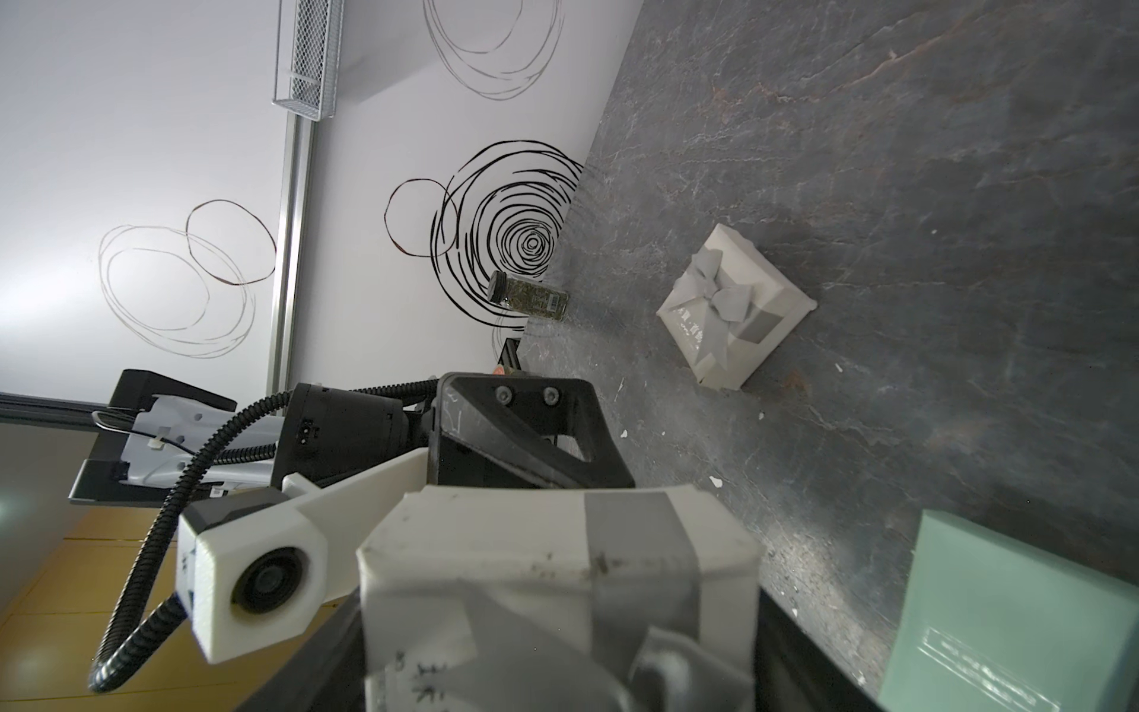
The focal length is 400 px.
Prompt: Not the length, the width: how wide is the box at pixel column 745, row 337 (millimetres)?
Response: 72

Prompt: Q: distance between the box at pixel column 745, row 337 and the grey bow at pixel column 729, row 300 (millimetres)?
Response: 22

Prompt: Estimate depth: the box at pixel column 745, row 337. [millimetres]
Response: 237

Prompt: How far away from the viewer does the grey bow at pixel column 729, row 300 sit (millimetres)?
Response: 237

